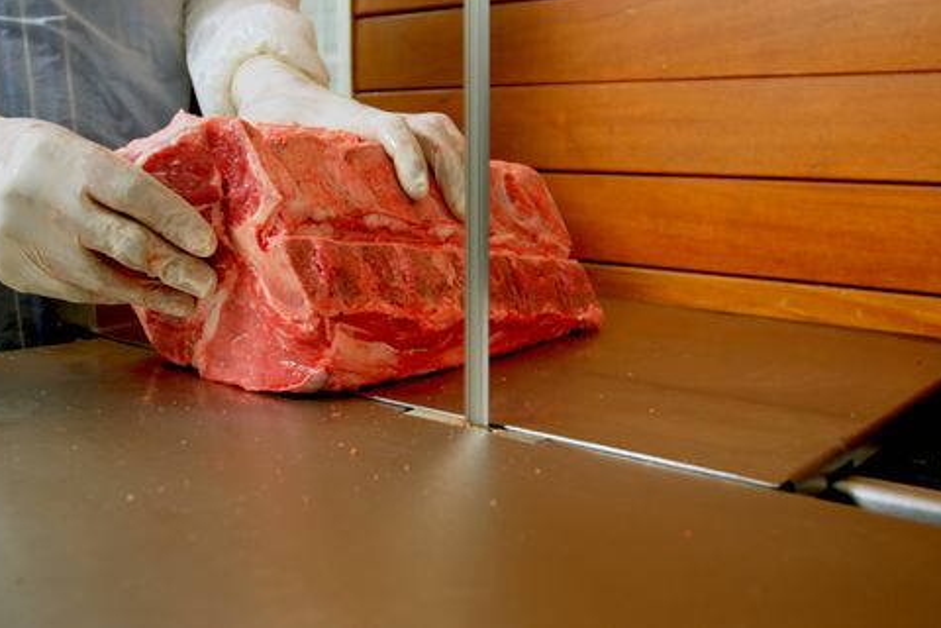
**How far is the raw beef cut at (347, 260) away from the white latex glove at (61, 210) (inches)?**
6.5 in

